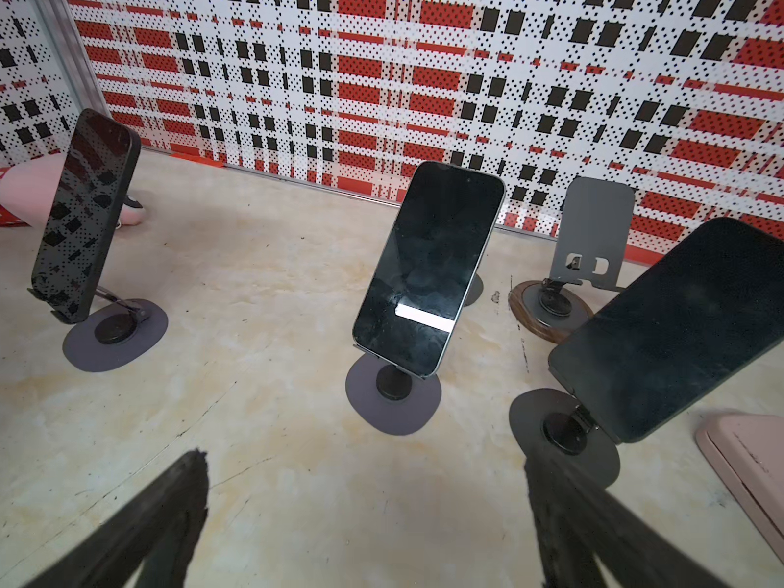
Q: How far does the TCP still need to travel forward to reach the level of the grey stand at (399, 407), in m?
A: 0.149 meters
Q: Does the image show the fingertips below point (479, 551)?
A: No
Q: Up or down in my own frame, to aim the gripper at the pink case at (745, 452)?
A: Down
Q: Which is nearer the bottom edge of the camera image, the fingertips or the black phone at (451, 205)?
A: The fingertips
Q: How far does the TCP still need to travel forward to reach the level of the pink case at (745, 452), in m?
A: 0.104 meters
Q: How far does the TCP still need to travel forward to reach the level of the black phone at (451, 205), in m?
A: 0.183 meters
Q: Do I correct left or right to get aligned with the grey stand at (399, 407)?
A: Right
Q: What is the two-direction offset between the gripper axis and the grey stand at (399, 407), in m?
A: Right 0.030 meters and down 0.128 meters
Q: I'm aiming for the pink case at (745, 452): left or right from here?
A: Right
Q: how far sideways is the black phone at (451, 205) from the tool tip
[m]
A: Right 0.066 meters
